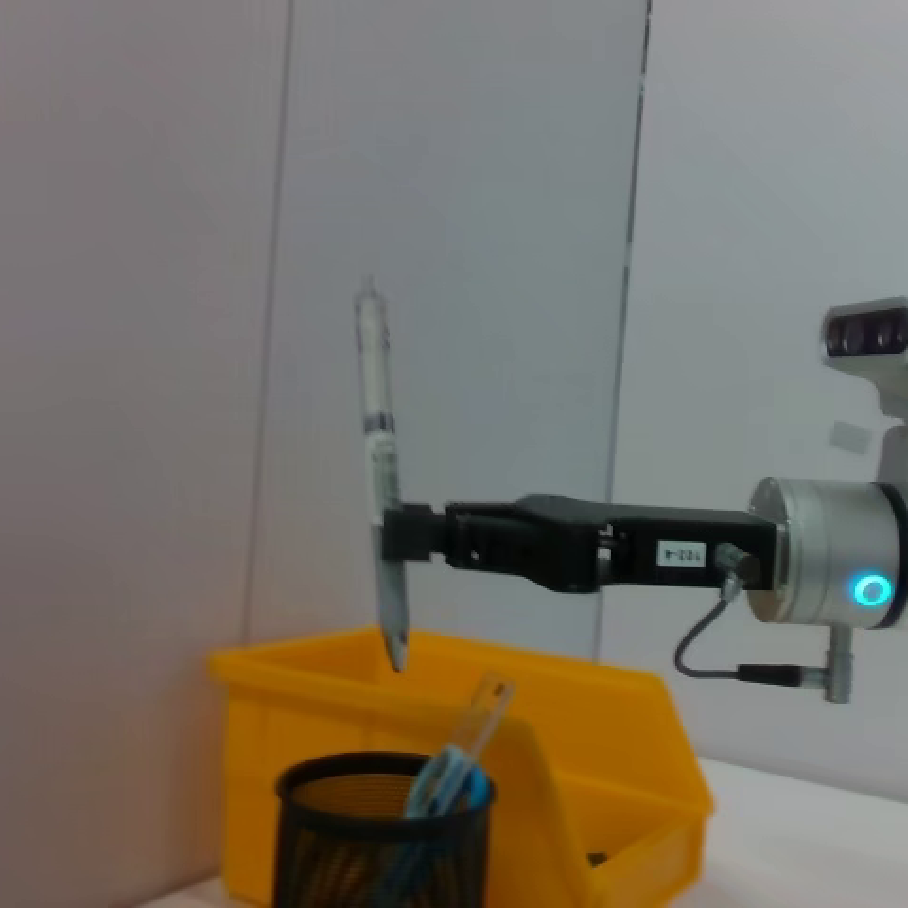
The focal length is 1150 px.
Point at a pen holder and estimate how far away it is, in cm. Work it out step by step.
Pixel: (350, 852)
Edges: (279, 830), (488, 830)
Span in pixels = 488 - 279 = 209 px
Physical span ≈ 7.5 cm
Depth = focal length · physical span / span in pixels = 1150 · 7.5 / 209 = 41.3 cm
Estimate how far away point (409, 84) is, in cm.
70.1
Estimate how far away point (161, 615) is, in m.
0.562
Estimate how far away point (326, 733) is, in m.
0.533
